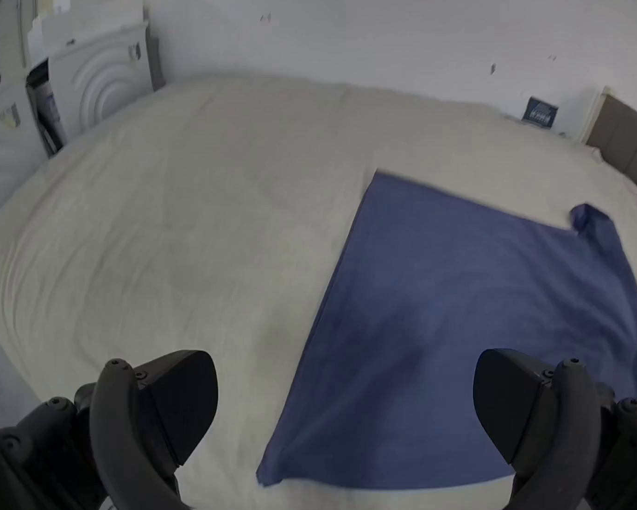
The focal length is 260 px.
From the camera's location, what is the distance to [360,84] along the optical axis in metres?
0.930

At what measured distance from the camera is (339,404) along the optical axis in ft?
0.705

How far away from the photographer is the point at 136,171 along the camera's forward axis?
436 mm

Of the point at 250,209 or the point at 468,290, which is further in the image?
the point at 250,209

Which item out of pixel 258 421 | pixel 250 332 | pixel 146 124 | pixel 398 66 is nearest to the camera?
pixel 258 421

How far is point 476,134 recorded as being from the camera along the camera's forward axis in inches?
23.03

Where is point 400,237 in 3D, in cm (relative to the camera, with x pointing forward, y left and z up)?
(34.0, -10.9, 2.2)

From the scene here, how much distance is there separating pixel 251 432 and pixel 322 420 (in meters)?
0.064

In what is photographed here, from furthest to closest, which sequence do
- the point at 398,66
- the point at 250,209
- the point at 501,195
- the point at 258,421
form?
the point at 398,66 → the point at 501,195 → the point at 250,209 → the point at 258,421

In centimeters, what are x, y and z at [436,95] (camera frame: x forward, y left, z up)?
(88.3, -48.6, 66.3)

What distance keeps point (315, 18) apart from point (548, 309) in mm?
1176

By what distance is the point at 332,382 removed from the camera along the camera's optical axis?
0.229 metres

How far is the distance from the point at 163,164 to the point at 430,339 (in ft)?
1.766

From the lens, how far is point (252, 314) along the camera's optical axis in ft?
0.895

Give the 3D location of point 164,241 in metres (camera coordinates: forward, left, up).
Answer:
(0.331, 0.216, 0.014)

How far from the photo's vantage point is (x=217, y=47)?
35.44 inches

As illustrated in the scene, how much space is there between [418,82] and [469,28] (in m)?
0.329

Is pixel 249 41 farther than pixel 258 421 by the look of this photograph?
Yes

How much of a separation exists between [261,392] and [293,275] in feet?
0.448

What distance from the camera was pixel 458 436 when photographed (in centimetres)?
18.7

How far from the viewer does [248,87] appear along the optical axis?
0.789 metres

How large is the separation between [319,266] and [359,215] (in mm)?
104

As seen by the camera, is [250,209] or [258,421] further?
[250,209]
